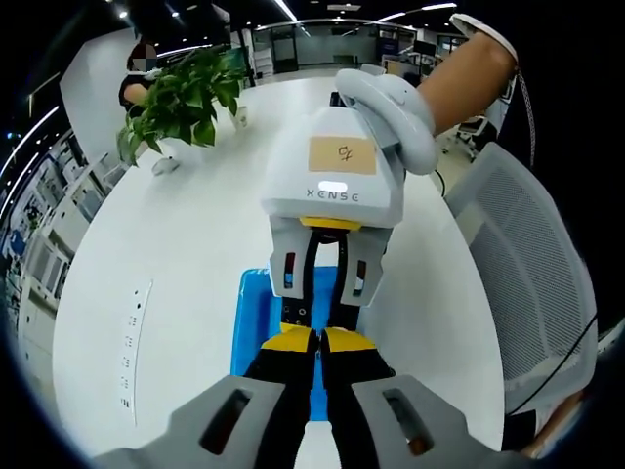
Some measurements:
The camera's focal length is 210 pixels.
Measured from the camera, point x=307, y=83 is 1122 millimetres away.
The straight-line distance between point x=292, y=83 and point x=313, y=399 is 1610 millimetres.
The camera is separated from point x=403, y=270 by 277 millimetres.
